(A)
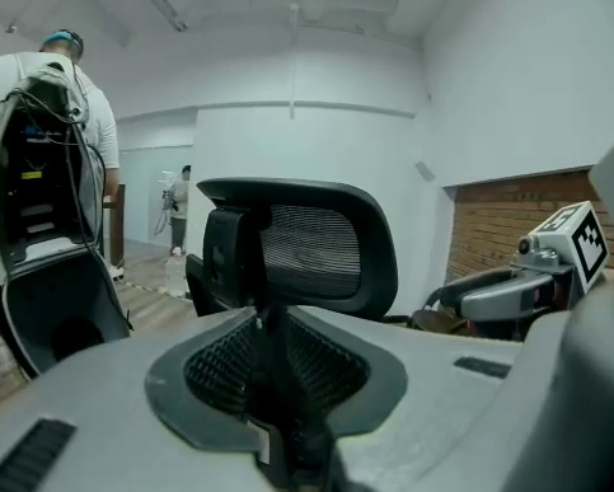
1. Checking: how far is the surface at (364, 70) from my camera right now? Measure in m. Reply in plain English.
It's about 1.40 metres away.
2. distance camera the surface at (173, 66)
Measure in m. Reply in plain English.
Looks like 1.27 metres.
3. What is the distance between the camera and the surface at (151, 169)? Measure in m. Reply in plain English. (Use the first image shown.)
Around 3.10 metres.
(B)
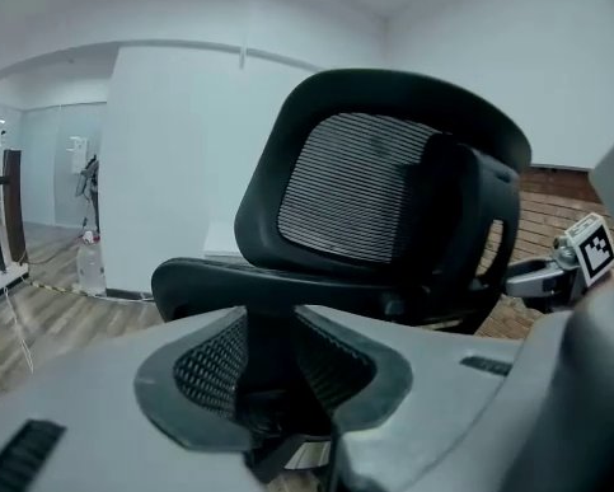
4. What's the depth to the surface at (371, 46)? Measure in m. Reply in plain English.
I'd say 1.28 metres.
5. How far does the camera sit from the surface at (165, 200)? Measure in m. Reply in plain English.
About 1.13 metres from the camera.
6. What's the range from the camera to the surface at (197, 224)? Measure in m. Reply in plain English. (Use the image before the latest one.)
About 1.74 metres from the camera.
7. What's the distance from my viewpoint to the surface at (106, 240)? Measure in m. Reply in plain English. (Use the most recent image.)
1.02 metres or so.
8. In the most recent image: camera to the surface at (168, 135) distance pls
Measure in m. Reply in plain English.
Estimated at 0.97 metres.
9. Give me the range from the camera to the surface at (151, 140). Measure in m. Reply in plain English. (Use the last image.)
Looks like 0.93 metres.
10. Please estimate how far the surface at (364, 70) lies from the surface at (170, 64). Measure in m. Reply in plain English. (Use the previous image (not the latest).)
It's about 2.20 metres.
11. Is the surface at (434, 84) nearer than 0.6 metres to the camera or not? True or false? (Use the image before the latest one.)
false
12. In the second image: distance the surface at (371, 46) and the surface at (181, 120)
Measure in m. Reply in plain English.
Looks like 1.93 metres.
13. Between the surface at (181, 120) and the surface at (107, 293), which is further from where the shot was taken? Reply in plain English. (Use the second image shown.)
The surface at (107, 293).
